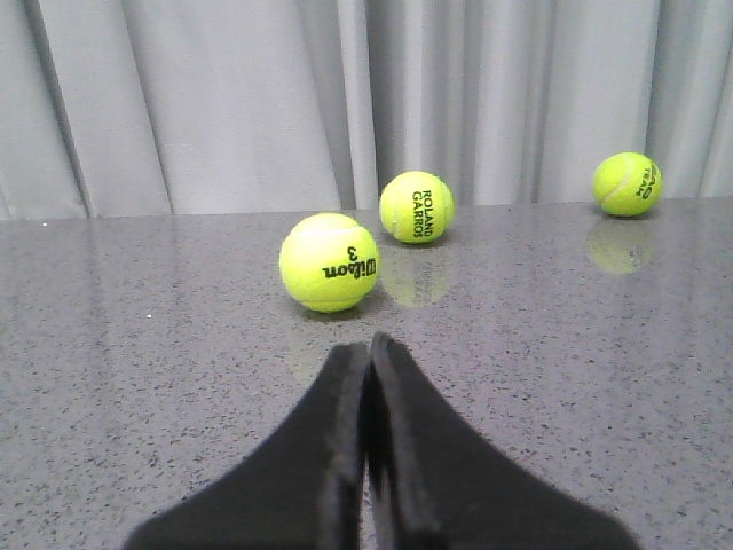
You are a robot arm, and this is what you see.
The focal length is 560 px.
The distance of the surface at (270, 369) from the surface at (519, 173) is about 44.5 centimetres.
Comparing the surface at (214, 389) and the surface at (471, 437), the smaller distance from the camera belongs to the surface at (471, 437).
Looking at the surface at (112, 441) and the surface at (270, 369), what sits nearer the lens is the surface at (112, 441).
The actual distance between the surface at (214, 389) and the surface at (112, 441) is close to 5.7 centimetres.
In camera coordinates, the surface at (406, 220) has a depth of 50.4 centimetres.
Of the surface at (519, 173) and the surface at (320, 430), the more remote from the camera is the surface at (519, 173).
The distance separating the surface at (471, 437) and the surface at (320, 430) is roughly 2.2 centimetres.
